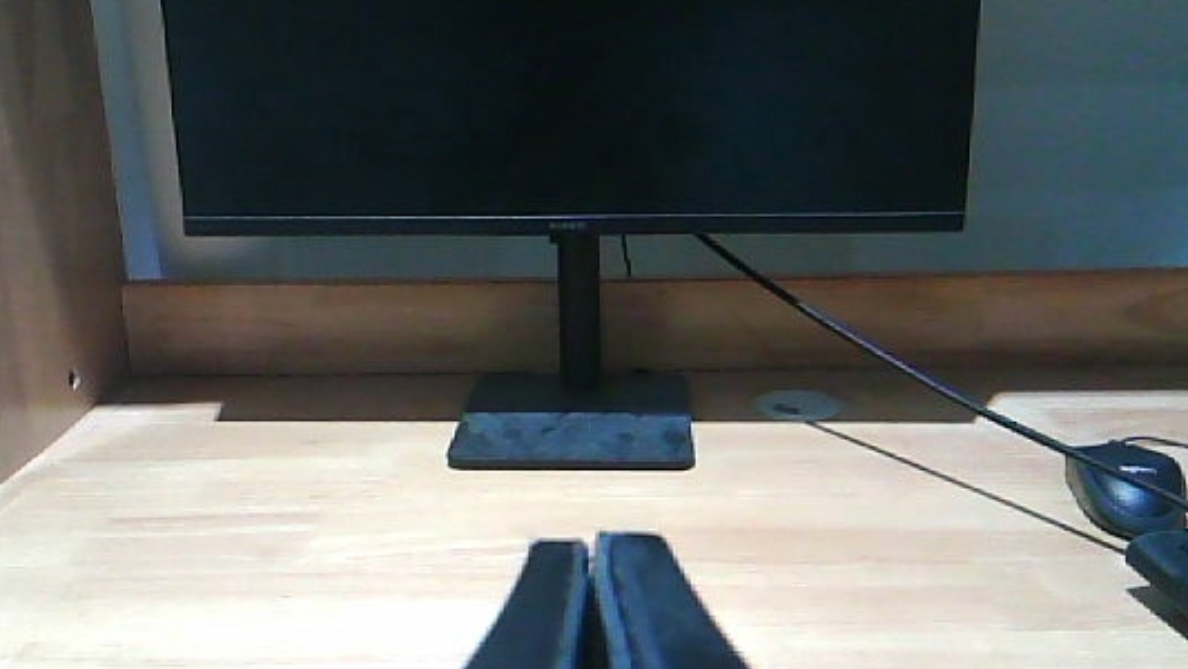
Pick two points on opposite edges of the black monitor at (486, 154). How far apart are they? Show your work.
Real size ≈ 53.8 cm
Opposite edges: (177, 154), (968, 154)
Apparent size = 968 − 177 = 791 px
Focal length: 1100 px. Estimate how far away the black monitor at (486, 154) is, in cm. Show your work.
Distance = focal length × real size / apparent size = 1100 × 53.8 / 791 = 74.8 cm
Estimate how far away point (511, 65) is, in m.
0.743
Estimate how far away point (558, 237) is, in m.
0.858
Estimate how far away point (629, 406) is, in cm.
87.6
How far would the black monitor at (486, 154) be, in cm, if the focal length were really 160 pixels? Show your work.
Distance = focal length × real size / apparent size = 160 × 53.8 / 791 = 10.9 cm
